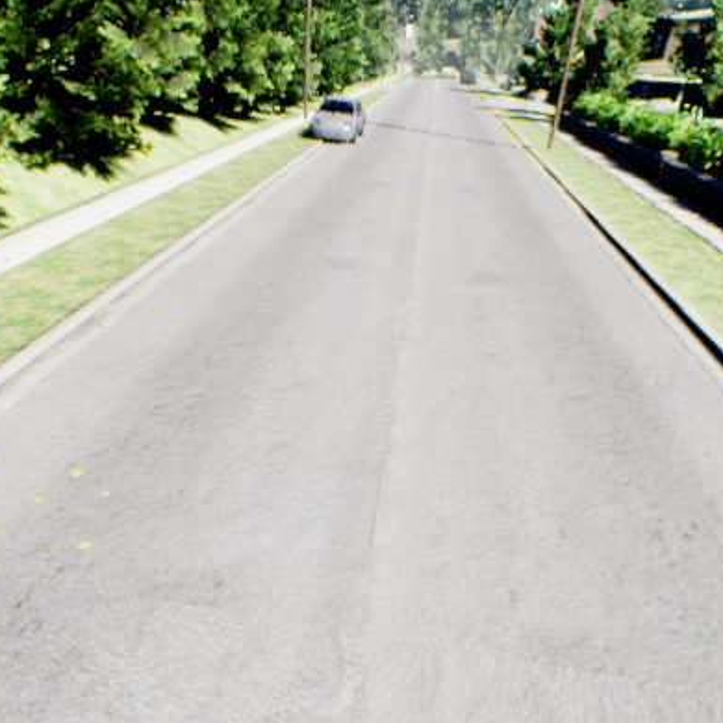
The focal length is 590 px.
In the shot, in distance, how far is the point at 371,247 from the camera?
482 inches

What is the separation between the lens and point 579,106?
35.8m

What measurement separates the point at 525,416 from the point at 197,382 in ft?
12.4

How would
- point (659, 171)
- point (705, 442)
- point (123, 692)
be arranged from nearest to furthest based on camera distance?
1. point (123, 692)
2. point (705, 442)
3. point (659, 171)

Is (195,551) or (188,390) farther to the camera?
(188,390)

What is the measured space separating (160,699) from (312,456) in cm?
265

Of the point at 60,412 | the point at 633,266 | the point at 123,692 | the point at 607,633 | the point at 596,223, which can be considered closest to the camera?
the point at 123,692

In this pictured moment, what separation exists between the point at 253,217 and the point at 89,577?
10.8 metres

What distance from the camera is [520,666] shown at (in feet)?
12.7

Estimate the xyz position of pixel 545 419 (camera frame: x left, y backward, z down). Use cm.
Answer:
(-203, -668, 66)

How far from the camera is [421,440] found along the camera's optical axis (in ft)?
20.1

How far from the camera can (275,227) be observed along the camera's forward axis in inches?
521

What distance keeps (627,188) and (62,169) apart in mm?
16605

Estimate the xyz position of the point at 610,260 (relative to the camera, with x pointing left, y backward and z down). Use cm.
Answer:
(-508, -1255, -204)

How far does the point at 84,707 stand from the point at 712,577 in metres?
4.62

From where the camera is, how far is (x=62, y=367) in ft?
22.8

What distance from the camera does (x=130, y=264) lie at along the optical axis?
10087mm

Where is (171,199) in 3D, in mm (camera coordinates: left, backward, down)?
(4700, -14517, -3957)

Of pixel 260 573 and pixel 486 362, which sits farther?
pixel 486 362

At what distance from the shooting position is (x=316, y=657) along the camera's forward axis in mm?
3786

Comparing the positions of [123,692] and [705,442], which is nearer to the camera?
[123,692]

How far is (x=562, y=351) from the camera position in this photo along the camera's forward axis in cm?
836

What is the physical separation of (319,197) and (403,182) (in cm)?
368
